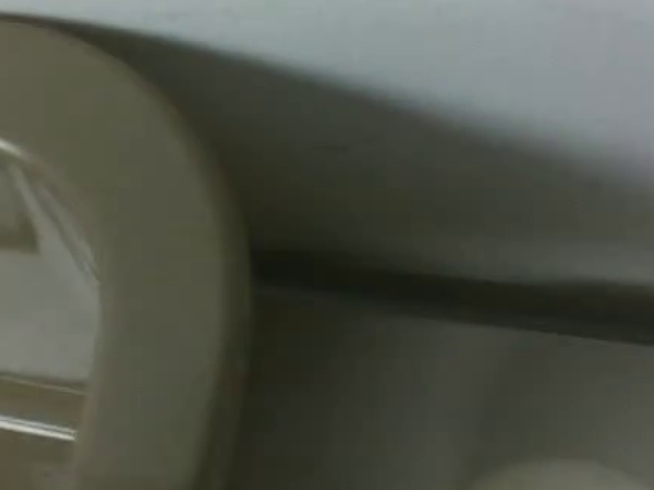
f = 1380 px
what depth is the spot at pixel <11, 61> at
In inches, please. Digits only.
5.1
Distance from camera to the spot at pixel <465, 437>: does it exceed 10 inches? (Y/N)
N
need distance the spot at pixel <292, 161> to the spot at pixel <167, 106>
In inches, please. Digits only.
1.6
Distance, the spot at pixel <344, 422> to the spot at pixel <558, 309>, in inches? Digits only.
1.4
What's the as-the-crow-flies distance from the spot at pixel <615, 228> to the spot at pixel <465, 437>, in inches? Digits only.
1.8
